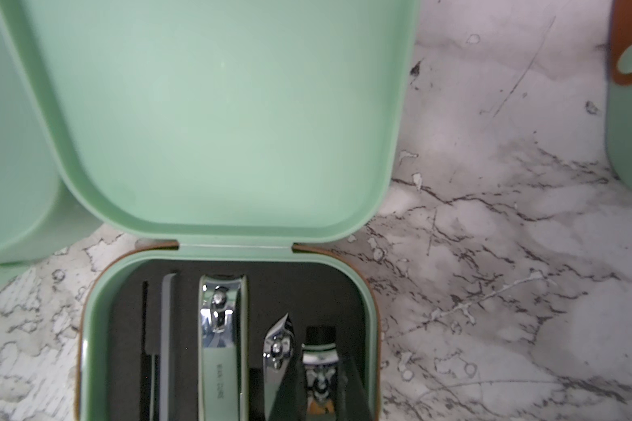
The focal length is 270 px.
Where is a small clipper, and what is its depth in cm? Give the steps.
Pixel: (223, 371)
Endpoints: (198, 372), (248, 372)
Size in the image = 248 − 198 = 50 px
True size ≈ 1.8 cm
Distance from the camera = focal length × true size / size in the image = 270 × 1.8 / 50 = 9.7 cm
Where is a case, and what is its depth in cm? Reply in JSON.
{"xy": [215, 101], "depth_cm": 7.3}
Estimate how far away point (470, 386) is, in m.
0.124
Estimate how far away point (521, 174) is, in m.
0.129
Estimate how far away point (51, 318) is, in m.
0.116
